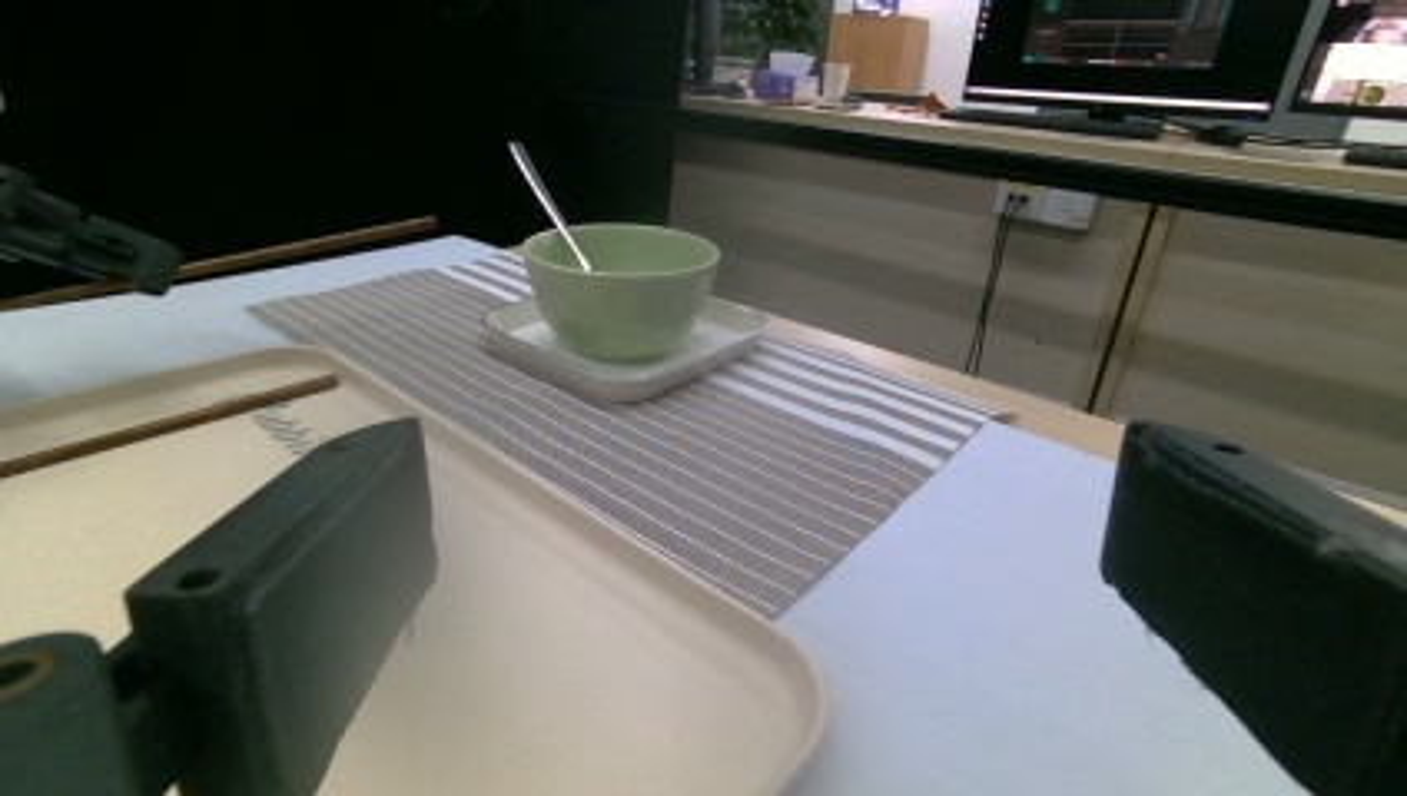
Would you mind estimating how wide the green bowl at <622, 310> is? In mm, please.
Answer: 101 mm
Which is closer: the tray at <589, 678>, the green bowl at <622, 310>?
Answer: the tray
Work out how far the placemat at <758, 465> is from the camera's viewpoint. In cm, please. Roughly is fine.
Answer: 35 cm
